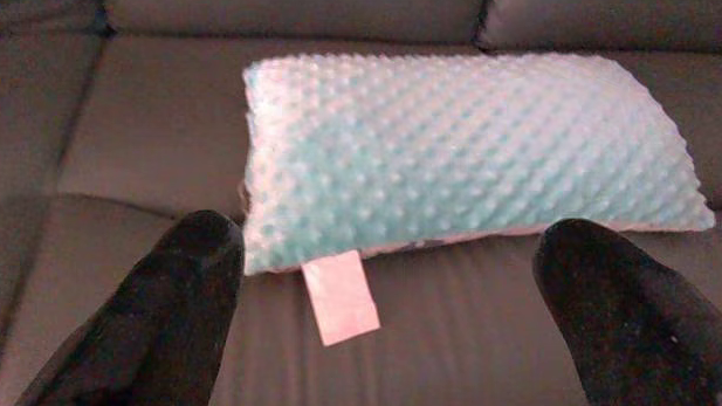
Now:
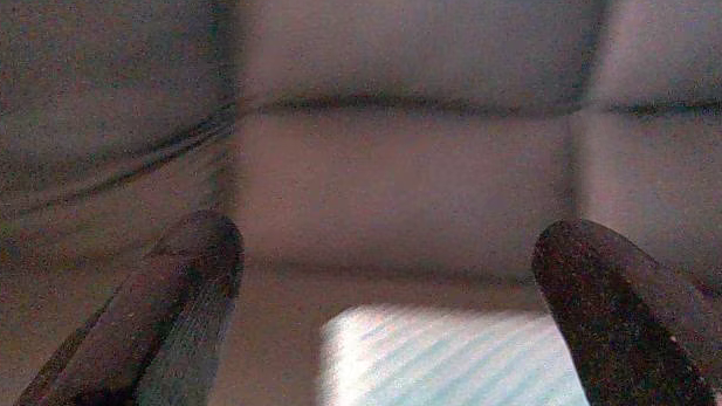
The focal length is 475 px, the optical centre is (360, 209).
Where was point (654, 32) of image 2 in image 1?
out of view
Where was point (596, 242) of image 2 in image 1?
on the gripper
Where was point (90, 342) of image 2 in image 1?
on the gripper
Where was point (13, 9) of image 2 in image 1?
out of view
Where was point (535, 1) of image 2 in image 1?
out of view
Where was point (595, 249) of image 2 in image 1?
on the gripper
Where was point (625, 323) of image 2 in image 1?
on the gripper
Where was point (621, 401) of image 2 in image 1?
on the gripper
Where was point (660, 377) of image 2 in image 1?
on the gripper
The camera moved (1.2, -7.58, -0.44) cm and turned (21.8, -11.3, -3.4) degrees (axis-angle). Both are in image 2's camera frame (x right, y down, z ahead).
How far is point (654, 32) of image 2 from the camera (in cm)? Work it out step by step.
Same point in image 1: out of view, so can't triangulate
Estimated depth ≈ 62.1 cm
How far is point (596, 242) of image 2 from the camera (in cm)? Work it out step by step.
Same point in image 1: it moves with the camera, so can't triangulate
Estimated depth ≈ 8.7 cm
